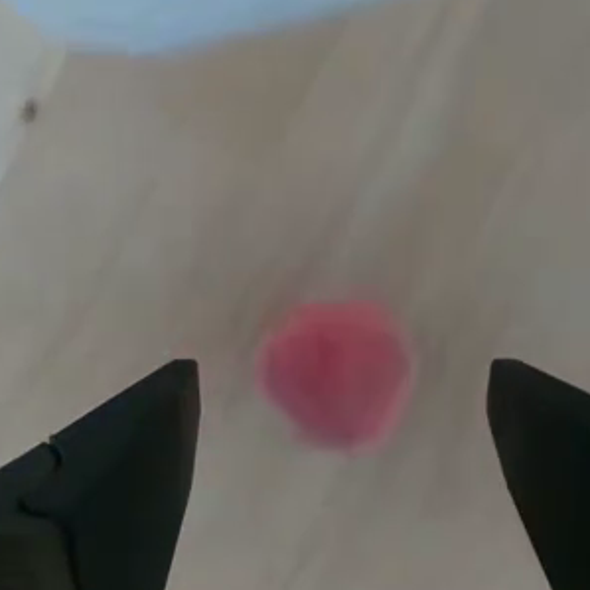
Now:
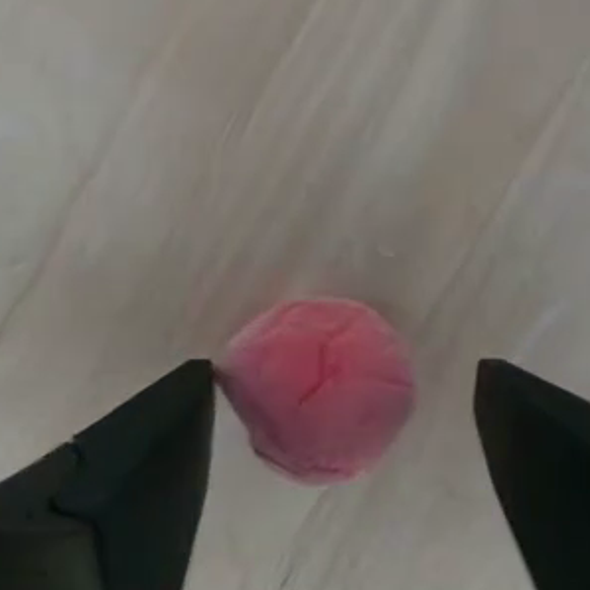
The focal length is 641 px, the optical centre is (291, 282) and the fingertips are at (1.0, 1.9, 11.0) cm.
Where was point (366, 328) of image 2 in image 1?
[372, 328]
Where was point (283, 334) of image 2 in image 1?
[304, 333]
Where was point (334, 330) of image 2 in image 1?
[345, 330]
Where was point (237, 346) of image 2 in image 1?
[267, 343]
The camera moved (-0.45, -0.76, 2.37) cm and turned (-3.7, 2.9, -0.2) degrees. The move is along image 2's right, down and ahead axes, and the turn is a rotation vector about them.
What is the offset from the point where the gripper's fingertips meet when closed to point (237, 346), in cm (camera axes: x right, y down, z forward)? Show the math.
Same point in image 1: (267, 343)
Lens distortion: small
Corrected for the turn = (267, 343) rotated by (3.7, -2.9, 0.2) degrees = (234, 301)
Disparity in y = 301 - 346 = -45 px
Pixels from centre = 301 - 282 = 19 px
Depth = (focal length * move down - pixels from centre * move ahead) / disparity = (641 * (-0.76) - 19 * 2.37) / (-45) = (-487.16 - 45.03) / (-45) = -532.19 / (-45) = 11.8 cm
Right of the camera = (x - centre x) * depth / focal length = (237 - 291) * 11.8 / 641 = -1.0 cm
Down from the camera = (y - centre y) * depth / focal length = (346 - 282) * 11.8 / 641 = 1.2 cm
From the fingertips = (right, down, depth) - fingertips = (-1.0, 1.2, 11.8) - (1.0, 1.9, 11.0) = (-2.0, -0.7, 0.8) cm
Between the fingers? maybe
